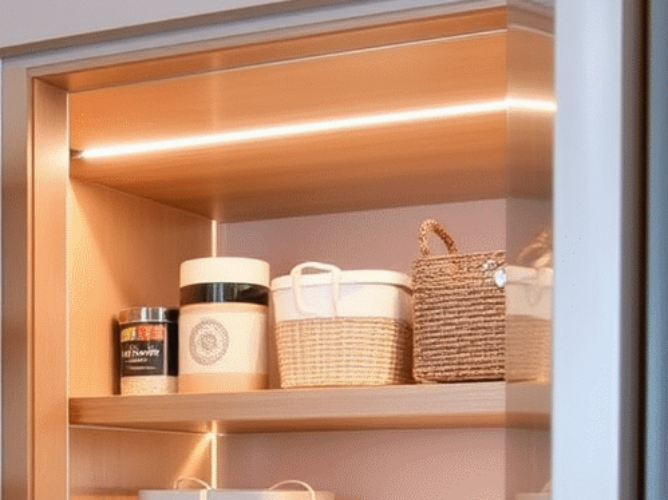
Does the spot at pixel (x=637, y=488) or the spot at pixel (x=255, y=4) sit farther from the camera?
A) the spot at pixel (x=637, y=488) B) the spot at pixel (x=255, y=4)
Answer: B
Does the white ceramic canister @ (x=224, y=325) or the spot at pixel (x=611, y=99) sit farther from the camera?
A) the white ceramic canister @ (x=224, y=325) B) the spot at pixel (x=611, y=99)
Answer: A
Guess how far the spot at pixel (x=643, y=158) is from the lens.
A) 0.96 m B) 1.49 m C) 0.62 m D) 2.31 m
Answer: B
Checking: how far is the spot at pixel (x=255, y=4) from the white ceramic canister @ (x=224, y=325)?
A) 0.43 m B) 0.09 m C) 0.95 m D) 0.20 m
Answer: A
